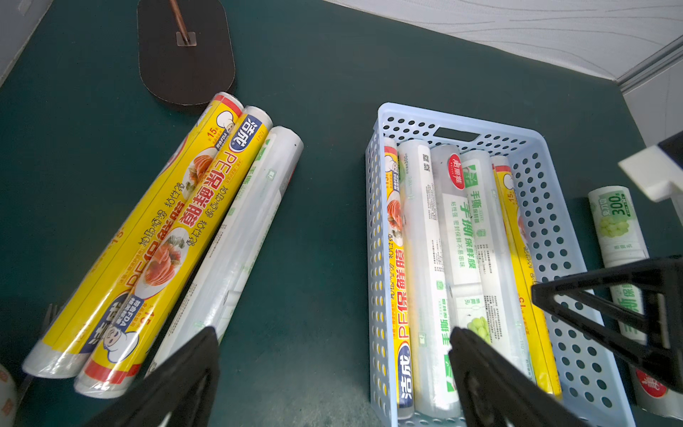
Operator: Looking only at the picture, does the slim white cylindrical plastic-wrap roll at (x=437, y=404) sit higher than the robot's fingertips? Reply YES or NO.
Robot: NO.
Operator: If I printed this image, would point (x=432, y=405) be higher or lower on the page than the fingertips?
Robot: Point (x=432, y=405) is lower in the image.
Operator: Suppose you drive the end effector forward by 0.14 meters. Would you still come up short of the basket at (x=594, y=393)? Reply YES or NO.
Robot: NO
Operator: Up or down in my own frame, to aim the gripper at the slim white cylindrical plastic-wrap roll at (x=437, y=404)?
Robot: To aim directly at the slim white cylindrical plastic-wrap roll at (x=437, y=404), the end effector must shift, in its own frame, down.
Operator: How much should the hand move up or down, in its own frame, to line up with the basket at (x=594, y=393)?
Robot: The TCP, moving up or down in the gripper frame to center on the basket at (x=594, y=393), needs to go 199 millimeters down.
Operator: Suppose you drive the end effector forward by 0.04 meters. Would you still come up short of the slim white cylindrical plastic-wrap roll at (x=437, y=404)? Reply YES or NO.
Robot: YES
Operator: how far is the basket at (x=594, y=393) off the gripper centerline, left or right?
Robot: Roughly 278 millimeters to the right for the basket at (x=594, y=393).
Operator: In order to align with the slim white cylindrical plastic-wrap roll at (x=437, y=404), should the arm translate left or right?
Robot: Easy: right.
